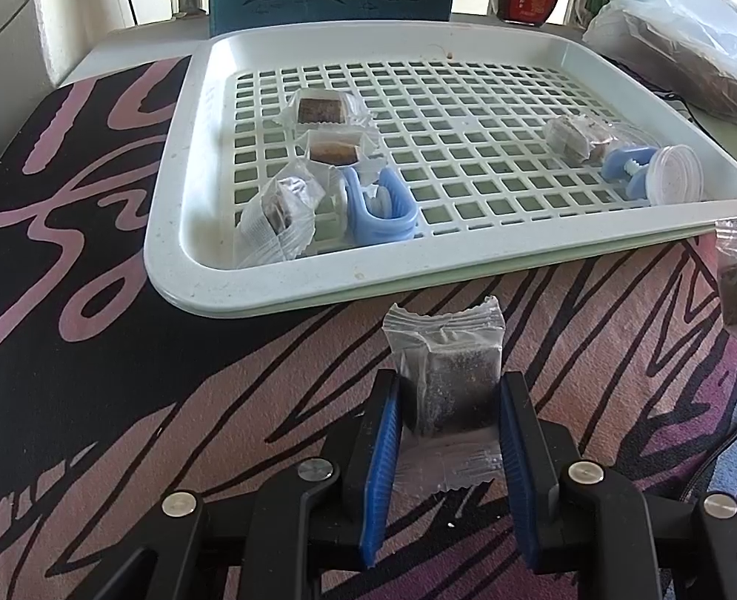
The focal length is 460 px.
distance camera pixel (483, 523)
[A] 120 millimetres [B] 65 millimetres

[A] 120 millimetres

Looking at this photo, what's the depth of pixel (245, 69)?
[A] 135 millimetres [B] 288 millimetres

[B] 288 millimetres

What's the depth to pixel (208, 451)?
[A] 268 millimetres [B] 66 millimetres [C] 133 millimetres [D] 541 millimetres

[C] 133 millimetres

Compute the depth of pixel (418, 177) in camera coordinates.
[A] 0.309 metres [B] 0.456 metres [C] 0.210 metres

[C] 0.210 metres

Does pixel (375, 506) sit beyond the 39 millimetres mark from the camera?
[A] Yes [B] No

[A] Yes

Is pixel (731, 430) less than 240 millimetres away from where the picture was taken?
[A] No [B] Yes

[B] Yes

